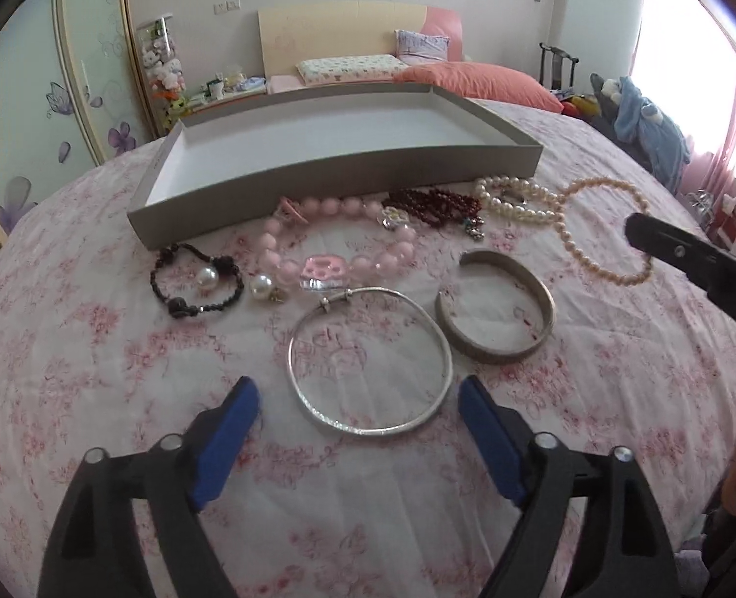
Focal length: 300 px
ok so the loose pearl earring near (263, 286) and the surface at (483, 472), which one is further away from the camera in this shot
The loose pearl earring near (263, 286)
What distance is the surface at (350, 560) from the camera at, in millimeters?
78mm
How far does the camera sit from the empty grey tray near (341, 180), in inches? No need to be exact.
7in
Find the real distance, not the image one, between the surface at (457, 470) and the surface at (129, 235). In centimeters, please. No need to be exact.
27cm
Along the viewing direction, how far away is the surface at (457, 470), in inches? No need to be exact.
4in
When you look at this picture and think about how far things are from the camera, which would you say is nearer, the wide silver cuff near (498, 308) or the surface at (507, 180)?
The wide silver cuff near (498, 308)
